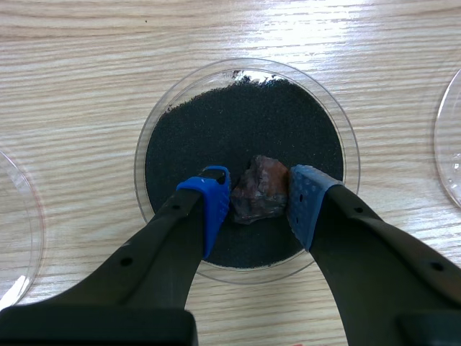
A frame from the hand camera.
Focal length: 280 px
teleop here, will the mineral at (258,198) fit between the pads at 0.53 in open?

No.

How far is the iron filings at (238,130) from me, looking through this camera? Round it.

About 12 cm.

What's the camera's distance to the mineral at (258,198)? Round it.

About 14 cm.

